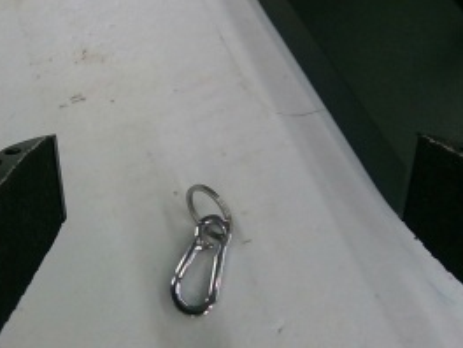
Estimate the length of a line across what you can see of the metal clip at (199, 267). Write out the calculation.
Physical size: about 6.1 cm
Opposite edges: (191, 313), (213, 190)
Apparent size = sqrt((213 - 191)^2 + (313 - 190)^2) = 125 px
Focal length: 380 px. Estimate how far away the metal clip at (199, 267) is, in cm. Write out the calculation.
Depth = focal length * physical size / apparent size = 380 * 6.1 / 125 = 18.5 cm
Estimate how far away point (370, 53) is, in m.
0.248
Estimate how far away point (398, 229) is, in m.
0.199
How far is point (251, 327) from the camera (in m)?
0.177
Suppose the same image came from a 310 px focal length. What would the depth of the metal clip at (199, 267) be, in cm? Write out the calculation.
Depth = focal length * physical size / apparent size = 310 * 6.1 / 125 = 15.1 cm
